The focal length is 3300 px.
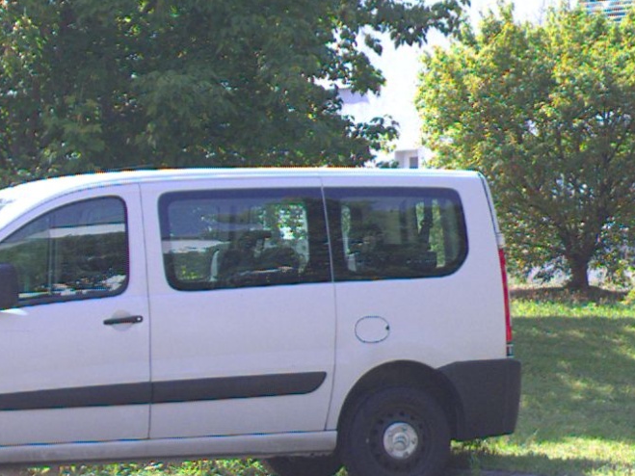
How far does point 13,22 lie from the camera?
27106 millimetres

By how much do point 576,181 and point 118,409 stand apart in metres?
15.9

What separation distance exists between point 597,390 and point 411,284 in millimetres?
5528

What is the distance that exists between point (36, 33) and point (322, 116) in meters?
2.42

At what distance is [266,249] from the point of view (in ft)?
68.5

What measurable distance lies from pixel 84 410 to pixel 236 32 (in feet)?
29.4

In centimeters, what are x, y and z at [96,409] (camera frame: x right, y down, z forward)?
(-124, 96, 1867)

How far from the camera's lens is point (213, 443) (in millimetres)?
18989

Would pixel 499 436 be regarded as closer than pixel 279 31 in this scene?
Yes

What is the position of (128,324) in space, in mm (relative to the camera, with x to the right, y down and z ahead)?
(-1070, 488, 18816)

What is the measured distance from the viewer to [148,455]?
62.0 ft

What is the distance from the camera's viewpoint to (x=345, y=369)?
1925 centimetres

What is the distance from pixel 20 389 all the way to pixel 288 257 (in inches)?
72.1

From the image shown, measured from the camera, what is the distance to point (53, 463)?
18696 mm

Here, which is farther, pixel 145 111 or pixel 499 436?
pixel 145 111

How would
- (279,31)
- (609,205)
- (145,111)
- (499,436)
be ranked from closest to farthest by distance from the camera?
(499,436), (279,31), (145,111), (609,205)

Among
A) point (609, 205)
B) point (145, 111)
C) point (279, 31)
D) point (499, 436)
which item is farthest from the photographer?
point (609, 205)

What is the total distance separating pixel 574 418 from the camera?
77.1 feet

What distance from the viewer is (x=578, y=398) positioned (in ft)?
80.0

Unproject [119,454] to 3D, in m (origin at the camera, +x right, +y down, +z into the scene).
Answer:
(-1.12, 1.22, 18.81)

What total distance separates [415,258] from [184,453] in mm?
1998

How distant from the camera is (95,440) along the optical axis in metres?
18.8

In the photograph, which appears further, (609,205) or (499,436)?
(609,205)
